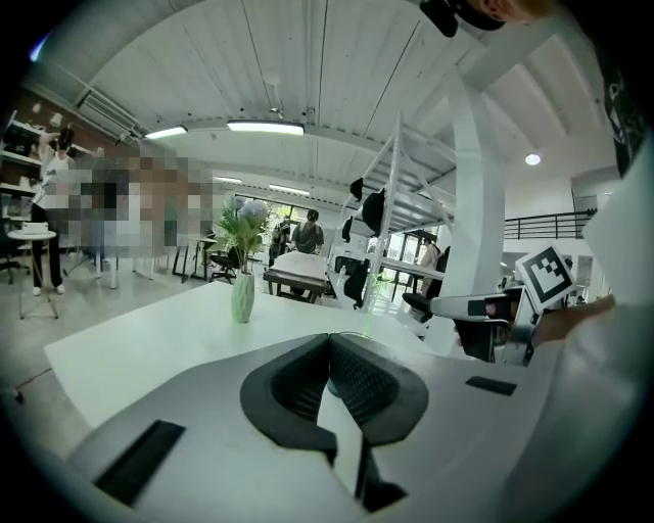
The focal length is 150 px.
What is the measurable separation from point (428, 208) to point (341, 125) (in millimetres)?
2271

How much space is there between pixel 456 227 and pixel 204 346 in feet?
4.249

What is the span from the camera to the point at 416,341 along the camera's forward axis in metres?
0.473

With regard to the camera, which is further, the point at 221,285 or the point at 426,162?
the point at 426,162

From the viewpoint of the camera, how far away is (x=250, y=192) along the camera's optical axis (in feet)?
15.381

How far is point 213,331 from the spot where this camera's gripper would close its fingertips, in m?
0.348

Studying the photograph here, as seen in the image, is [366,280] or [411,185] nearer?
[366,280]

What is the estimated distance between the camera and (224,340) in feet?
0.911

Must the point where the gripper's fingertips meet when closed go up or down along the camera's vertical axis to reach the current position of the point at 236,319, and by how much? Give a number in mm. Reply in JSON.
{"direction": "down", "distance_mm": 99}

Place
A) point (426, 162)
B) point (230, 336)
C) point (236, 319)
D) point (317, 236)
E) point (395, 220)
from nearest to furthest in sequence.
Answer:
point (230, 336) < point (236, 319) < point (426, 162) < point (395, 220) < point (317, 236)

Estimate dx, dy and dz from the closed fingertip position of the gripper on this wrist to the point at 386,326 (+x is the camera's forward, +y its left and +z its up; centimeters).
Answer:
(47.3, -23.0, -21.7)

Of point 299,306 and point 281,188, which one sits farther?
point 281,188

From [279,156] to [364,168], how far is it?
2206 millimetres

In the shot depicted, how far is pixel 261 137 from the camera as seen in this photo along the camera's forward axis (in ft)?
8.920

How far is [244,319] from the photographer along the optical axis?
0.361 metres

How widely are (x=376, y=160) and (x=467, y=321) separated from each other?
1522 millimetres

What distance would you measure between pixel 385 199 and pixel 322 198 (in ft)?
14.114

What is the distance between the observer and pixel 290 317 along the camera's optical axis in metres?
0.491

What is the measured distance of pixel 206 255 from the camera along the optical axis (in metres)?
2.590

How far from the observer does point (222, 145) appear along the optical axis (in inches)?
117.98

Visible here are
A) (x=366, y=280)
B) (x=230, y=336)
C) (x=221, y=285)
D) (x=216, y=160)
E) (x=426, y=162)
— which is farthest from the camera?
(x=216, y=160)

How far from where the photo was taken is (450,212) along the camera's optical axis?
94.3 cm

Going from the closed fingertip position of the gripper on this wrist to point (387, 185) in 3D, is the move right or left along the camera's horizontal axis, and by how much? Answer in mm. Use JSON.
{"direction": "right", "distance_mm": 351}

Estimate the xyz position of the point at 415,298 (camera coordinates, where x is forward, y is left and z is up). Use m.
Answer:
(1.437, -0.886, -0.392)

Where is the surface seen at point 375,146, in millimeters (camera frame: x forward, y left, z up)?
(2352, -843, 2058)

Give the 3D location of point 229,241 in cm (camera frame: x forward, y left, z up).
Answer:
(34.7, 24.8, 4.8)

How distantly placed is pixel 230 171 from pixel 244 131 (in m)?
2.041
